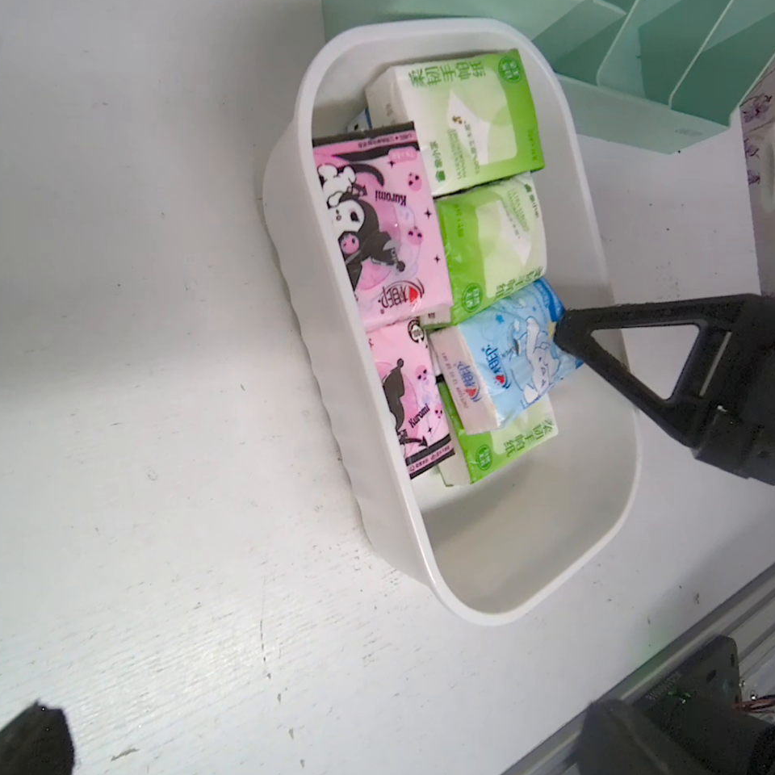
### Is the light green pack @ (464, 102) within a radius of 30 cm around the gripper fingertips? Yes or no?
Yes.

